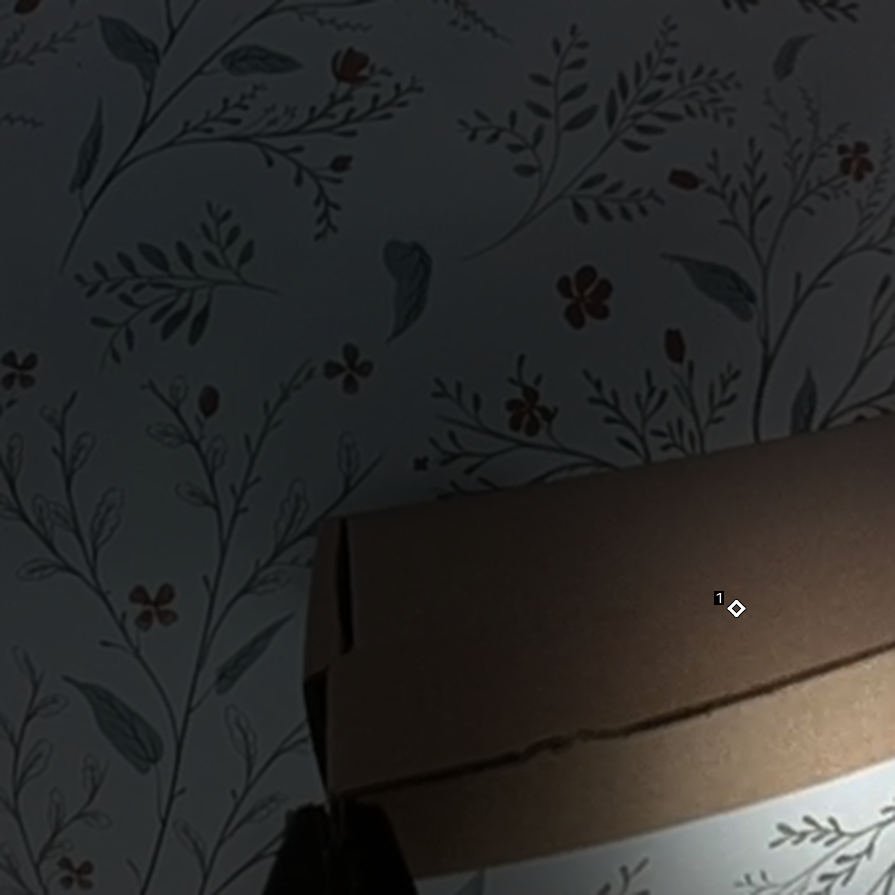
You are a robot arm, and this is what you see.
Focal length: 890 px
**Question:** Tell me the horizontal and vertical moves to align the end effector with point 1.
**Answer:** right 5.5 cm and up 1.2 cm

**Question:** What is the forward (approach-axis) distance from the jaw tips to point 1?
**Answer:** about 2.7 cm

